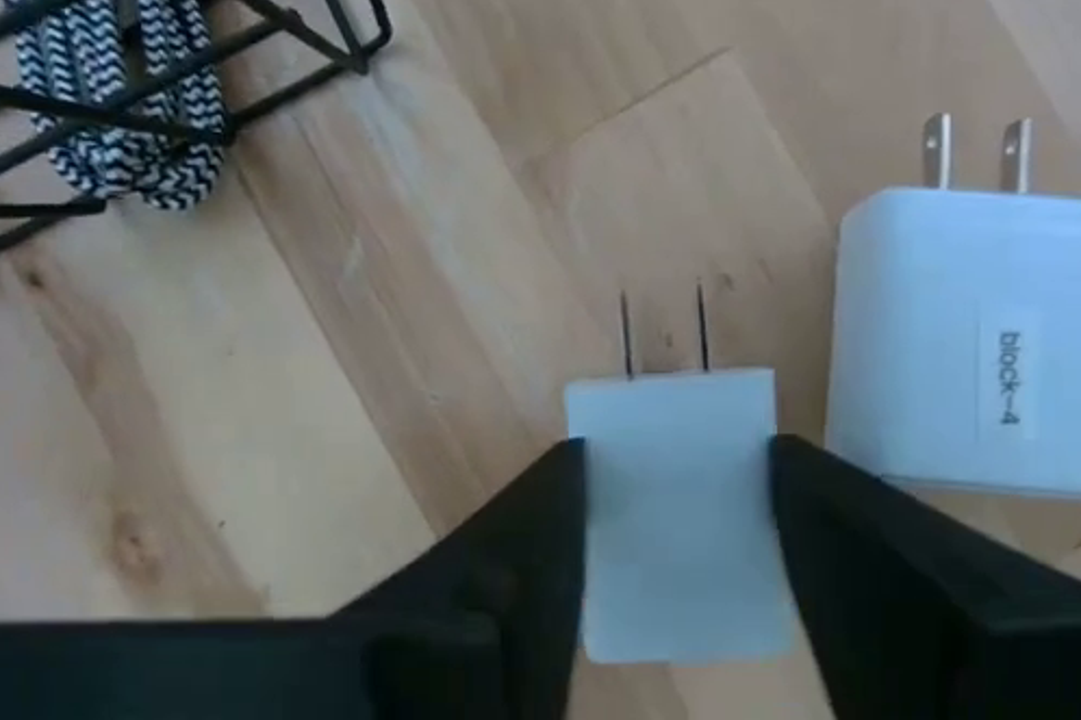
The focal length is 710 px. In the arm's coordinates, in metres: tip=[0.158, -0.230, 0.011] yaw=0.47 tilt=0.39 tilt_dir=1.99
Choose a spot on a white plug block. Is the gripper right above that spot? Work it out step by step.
White plug block: at (678, 508)
Where the gripper would land: (674, 458)
Gap right in the picture: about 0.000 m
Gap up in the picture: about -0.007 m
Picture right, in the arm's axes = (cos(yaw), sin(yaw)) = (cos(0.47), sin(0.47)) = (0.892, 0.453)
Picture up, in the arm's axes = (-sin(yaw), cos(yaw)) = (-0.453, 0.892)
Move = gap right * picture right + gap up * picture up = 0.000 * (0.892, 0.453) + (-0.007) * (-0.453, 0.892) = (0.003, -0.006) m
Target = tip + move = (0.158, -0.230) + (0.003, -0.006) = (0.161, -0.236) m
Distance to move = sqrt(0.003^2 + (-0.006)^2) = 0.007 m
Lined up (within 0.02 m)? 0.007 < 0.02, so yes
